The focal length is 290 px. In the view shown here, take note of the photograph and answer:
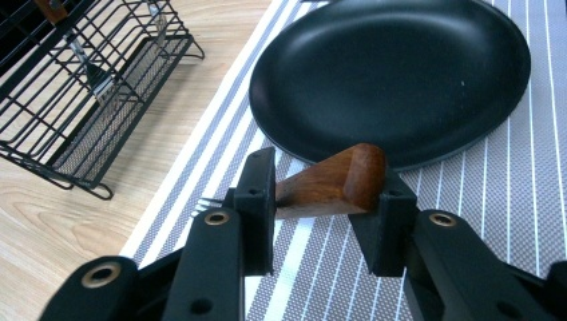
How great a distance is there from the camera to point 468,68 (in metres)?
0.226

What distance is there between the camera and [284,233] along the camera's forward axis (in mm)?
209

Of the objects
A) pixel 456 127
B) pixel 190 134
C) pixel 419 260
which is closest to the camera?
pixel 419 260

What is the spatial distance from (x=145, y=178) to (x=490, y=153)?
0.944 feet

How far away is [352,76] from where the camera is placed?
26.1 cm

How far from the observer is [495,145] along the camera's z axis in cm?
19.8

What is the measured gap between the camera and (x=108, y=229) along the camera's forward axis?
259mm

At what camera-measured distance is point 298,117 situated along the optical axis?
251 millimetres

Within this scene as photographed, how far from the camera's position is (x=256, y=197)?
0.251ft

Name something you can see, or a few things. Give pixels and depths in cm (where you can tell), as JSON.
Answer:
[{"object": "black wire rack", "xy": [80, 100]}, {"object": "plate", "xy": [388, 74], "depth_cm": 25.1}, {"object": "brown wooden handle", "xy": [334, 181]}]

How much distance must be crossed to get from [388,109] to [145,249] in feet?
0.746

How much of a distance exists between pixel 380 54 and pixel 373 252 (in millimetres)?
230

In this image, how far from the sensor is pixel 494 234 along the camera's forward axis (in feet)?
0.558

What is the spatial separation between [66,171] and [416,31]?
0.378 meters

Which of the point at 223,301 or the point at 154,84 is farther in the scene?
the point at 154,84

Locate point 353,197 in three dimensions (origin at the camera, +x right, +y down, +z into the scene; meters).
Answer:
(0.019, 0.010, 0.079)

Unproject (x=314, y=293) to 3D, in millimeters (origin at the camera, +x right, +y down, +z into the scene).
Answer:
(20, 83, 181)

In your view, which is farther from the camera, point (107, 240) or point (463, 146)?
point (107, 240)
